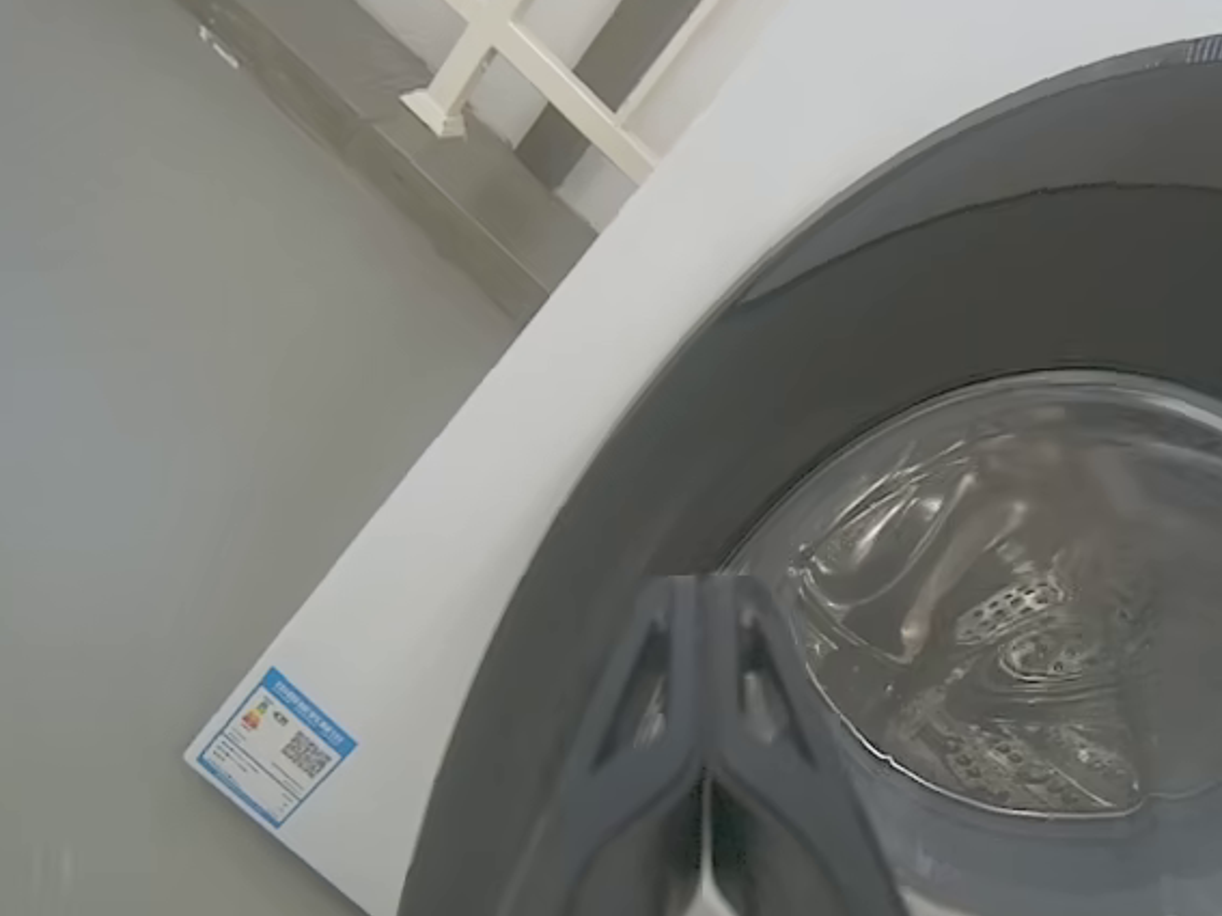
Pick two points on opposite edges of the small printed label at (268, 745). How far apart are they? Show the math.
True span ≈ 6.6 cm
Endpoints: (231, 711), (314, 787)
Apparent span = √((314 − 231)² + (787 − 711)²) = 113 px
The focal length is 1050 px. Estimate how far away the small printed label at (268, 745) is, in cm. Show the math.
Depth = focal length × true span / apparent span = 1050 × 6.6 / 113 = 61.3 cm
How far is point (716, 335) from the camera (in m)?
0.439
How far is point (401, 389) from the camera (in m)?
1.036
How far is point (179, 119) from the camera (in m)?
1.072
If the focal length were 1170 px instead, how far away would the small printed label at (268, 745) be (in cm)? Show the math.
Depth = focal length × true span / apparent span = 1170 × 6.6 / 113 = 68.3 cm
